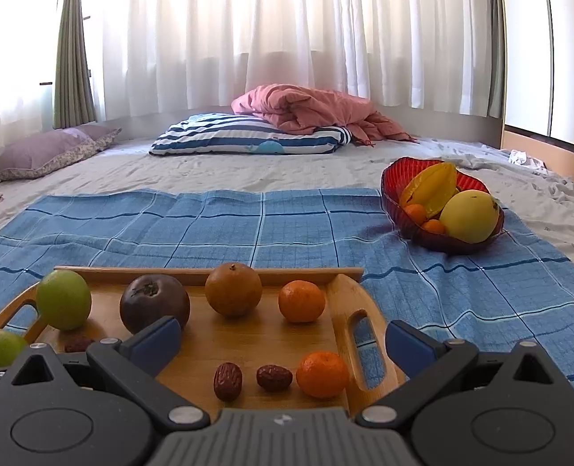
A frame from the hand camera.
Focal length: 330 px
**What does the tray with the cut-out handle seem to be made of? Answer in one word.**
Wood

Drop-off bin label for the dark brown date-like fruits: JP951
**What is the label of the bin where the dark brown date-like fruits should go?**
They should go in the bin labelled JP951.

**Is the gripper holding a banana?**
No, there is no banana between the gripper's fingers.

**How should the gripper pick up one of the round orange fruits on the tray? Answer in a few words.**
Gently, around its sides

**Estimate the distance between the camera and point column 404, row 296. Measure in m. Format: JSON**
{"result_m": 0.331}

